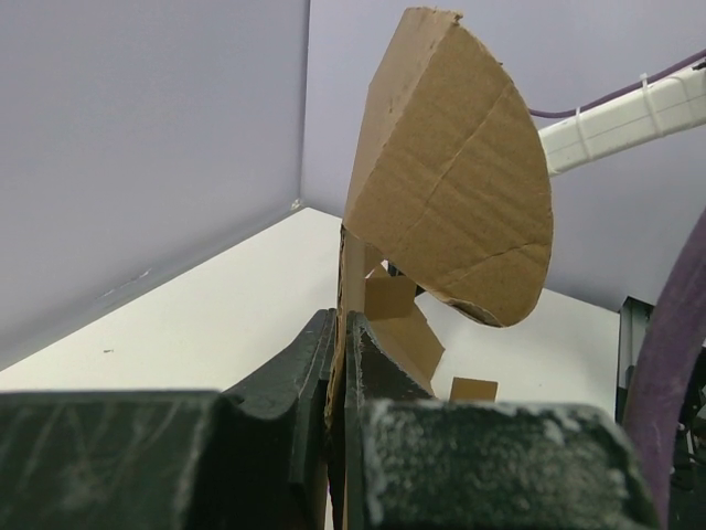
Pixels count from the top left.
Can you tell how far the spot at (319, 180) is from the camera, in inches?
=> 41.4 inches.
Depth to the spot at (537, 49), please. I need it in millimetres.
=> 703 millimetres.
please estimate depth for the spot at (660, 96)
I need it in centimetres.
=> 41.4 centimetres.
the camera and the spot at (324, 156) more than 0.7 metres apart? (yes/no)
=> Yes.
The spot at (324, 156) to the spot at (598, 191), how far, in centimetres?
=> 57.7 centimetres.
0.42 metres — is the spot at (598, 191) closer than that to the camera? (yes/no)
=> No.
